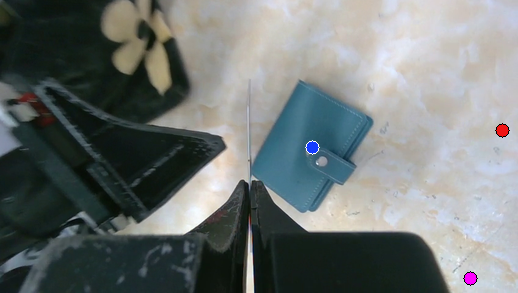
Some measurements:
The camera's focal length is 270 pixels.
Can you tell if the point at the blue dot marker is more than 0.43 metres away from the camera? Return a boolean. false
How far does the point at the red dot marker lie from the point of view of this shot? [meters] about 0.194 metres
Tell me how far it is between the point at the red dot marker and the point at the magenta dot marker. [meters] about 0.118 metres
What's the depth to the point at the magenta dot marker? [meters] about 0.205 metres
